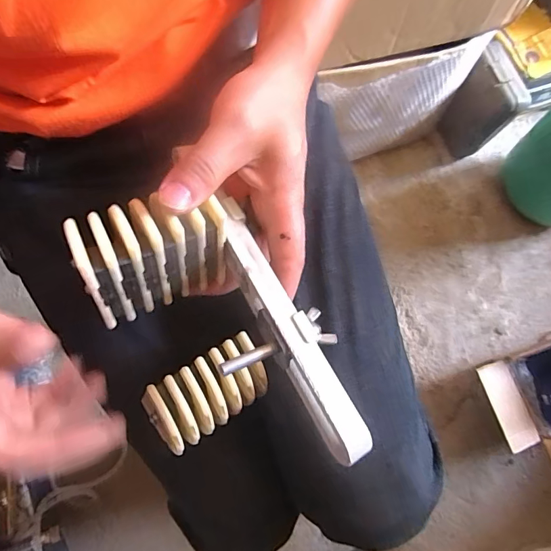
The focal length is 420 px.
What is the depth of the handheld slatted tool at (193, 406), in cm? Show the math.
Edge pixels: (213, 195), (350, 467)
Physical size across the view ≈ 18.6 cm
Size in the image = sqrt((350 - 213)^2 + (467 - 195)^2) = 305 px
Depth = focal length * physical size / size in the image = 420 * 18.6 / 305 = 25.6 cm
